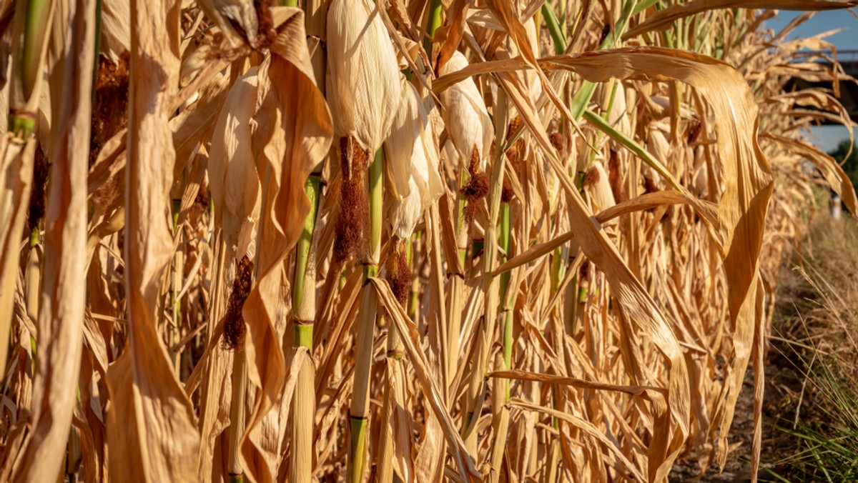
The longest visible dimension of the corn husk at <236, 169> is 220 mm.
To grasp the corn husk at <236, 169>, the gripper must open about 56 mm.
